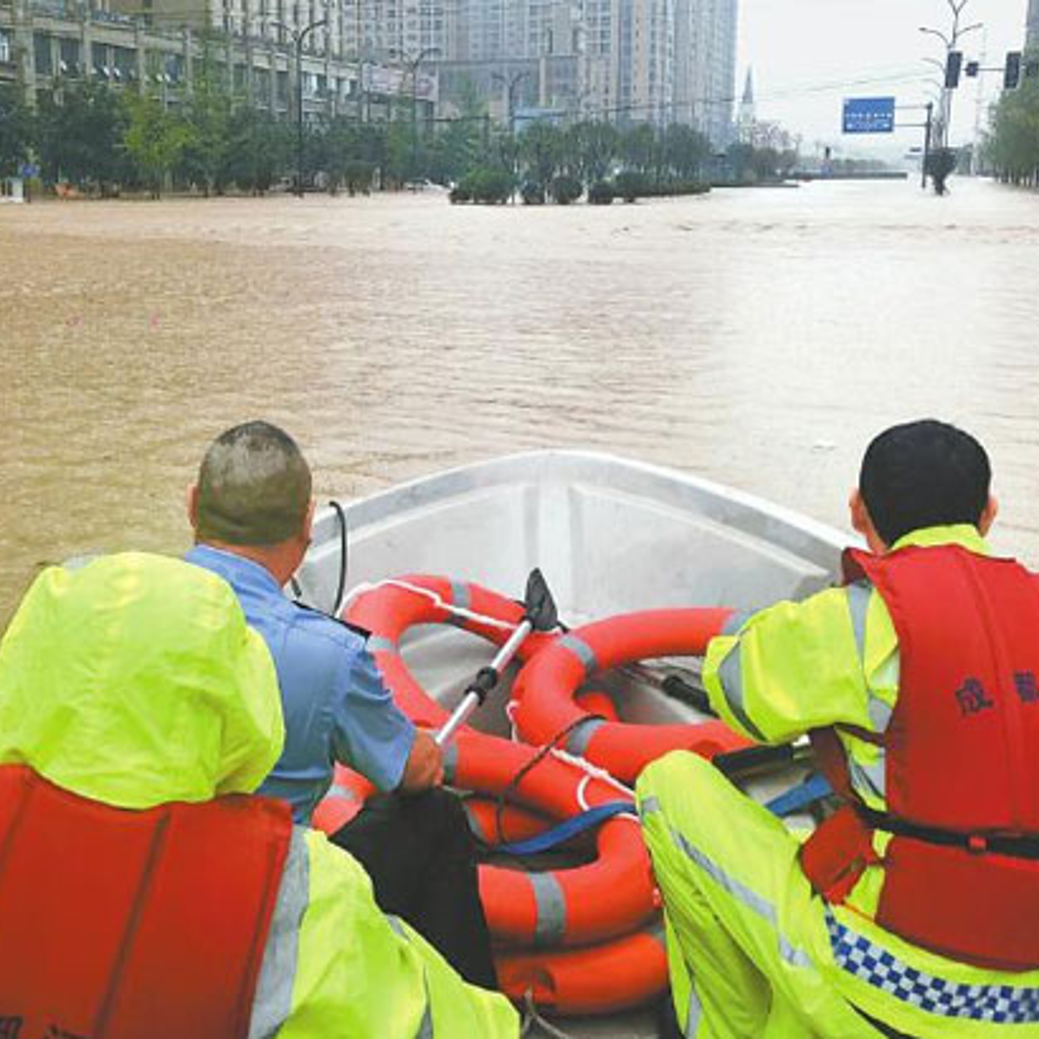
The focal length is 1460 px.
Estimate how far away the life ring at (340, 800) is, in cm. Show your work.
Edge pixels: (358, 773), (327, 835)
Physical size ~ 13.9 cm
Apparent size = sqrt((358 - 327)**2 + (835 - 773)**2) = 69 px
Distance = focal length * physical size / apparent size = 1460 * 13.9 / 69 = 294.1 cm
